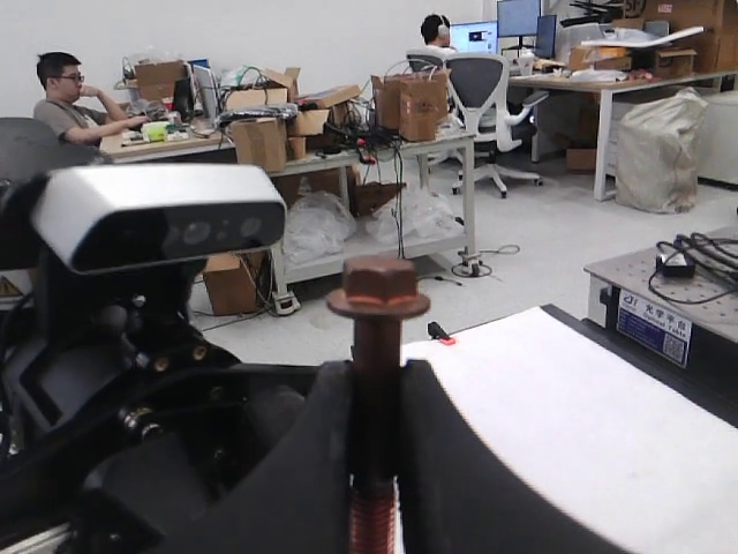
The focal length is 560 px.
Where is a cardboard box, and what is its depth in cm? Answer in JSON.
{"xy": [155, 77], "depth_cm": 352.7}
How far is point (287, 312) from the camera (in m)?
2.474
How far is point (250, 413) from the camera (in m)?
0.164
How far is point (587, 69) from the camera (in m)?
3.863
